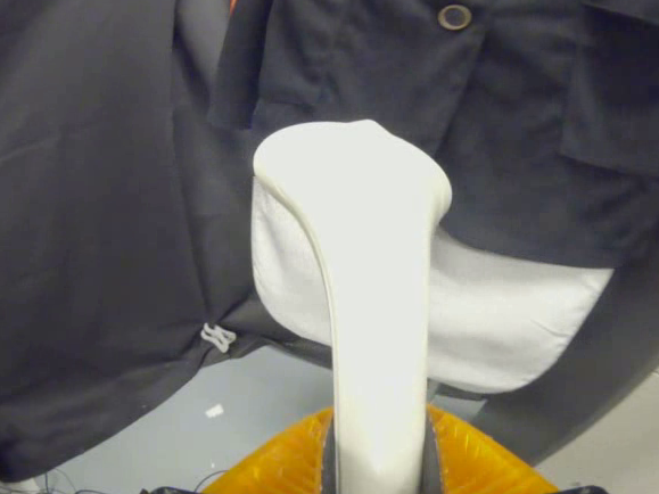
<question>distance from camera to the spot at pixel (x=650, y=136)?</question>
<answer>18.7 centimetres.</answer>
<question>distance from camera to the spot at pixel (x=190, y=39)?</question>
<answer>73.7 centimetres.</answer>
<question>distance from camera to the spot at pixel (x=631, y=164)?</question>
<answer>20.3 centimetres.</answer>
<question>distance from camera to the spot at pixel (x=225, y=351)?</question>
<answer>131.6 centimetres.</answer>
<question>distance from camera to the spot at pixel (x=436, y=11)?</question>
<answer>21.6 centimetres.</answer>
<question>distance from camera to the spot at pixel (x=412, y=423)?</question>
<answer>10.5 centimetres.</answer>
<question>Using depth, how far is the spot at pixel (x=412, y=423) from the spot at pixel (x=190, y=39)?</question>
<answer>100.7 centimetres.</answer>
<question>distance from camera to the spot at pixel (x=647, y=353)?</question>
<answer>19.8 centimetres.</answer>
